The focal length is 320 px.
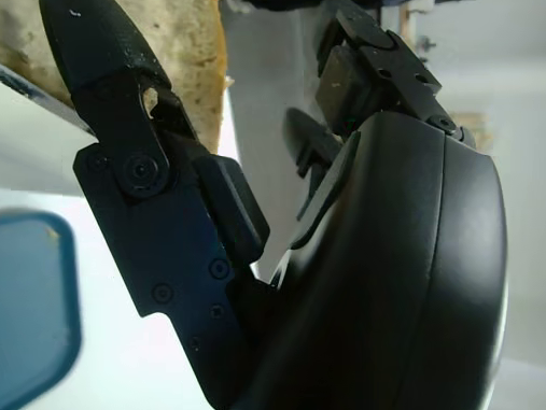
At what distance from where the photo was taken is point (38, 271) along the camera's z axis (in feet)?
0.956

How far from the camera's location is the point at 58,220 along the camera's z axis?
11.77 inches

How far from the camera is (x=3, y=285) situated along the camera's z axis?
26.7 cm

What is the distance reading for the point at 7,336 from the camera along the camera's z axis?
10.77 inches

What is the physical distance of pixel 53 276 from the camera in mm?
305

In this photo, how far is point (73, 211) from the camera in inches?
12.20

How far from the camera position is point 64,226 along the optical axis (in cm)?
30.4

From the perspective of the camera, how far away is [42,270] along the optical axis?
0.294m
